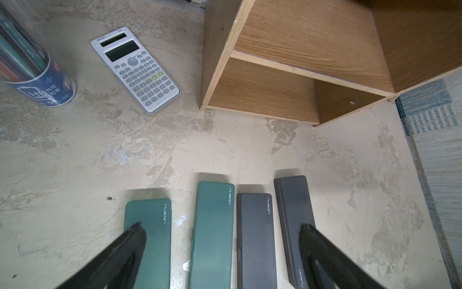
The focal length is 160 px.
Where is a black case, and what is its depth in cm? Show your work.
Location: (255, 229)
Endpoints: (237, 241), (274, 241)
Span in the image = 274 - 237 = 37 px
Actual span ~ 7.1 cm
Distance = focal length * actual span / span in the image = 160 * 7.1 / 37 = 30.7 cm
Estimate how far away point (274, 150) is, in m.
0.377
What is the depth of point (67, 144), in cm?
26.3
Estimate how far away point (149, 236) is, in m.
0.245
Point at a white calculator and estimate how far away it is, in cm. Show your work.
Location: (153, 88)
Endpoints: (107, 33), (165, 103)
Span in the image = sqrt((165 - 107)**2 + (103 - 33)**2) = 91 px
Actual span ~ 17.1 cm
Distance = focal length * actual span / span in the image = 160 * 17.1 / 91 = 30.1 cm
